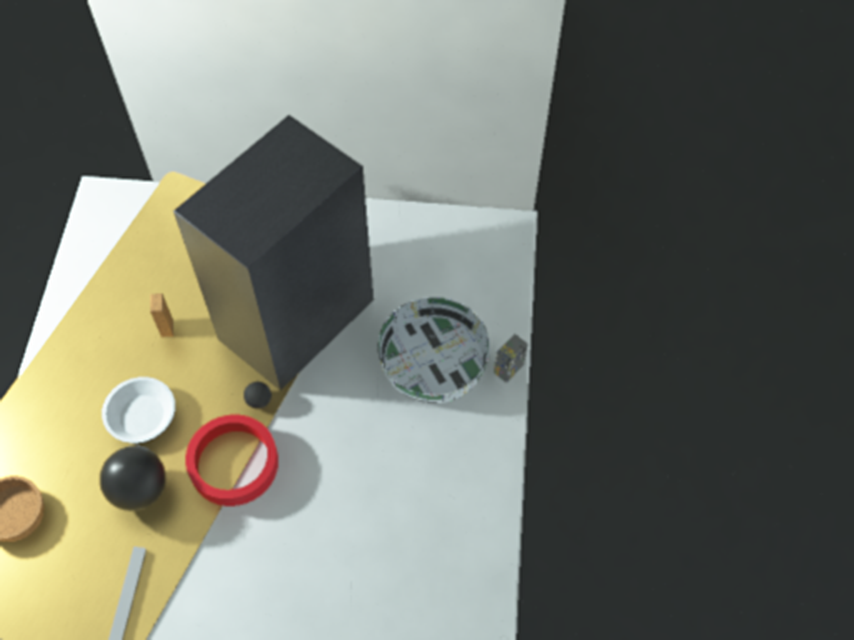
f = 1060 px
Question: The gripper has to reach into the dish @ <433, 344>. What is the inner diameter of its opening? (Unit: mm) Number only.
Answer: 122

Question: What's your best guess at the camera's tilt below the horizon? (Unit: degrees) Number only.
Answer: 60

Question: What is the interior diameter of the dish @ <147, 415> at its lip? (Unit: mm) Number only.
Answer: 71

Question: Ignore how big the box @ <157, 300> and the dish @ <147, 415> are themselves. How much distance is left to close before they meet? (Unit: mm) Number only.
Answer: 61

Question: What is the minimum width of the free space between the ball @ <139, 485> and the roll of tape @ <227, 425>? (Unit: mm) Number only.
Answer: 21

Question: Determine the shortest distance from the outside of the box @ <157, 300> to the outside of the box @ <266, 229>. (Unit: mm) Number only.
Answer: 52

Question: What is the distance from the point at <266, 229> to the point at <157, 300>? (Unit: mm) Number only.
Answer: 244

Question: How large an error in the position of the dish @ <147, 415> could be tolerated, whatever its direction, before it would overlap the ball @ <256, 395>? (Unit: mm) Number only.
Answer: 74

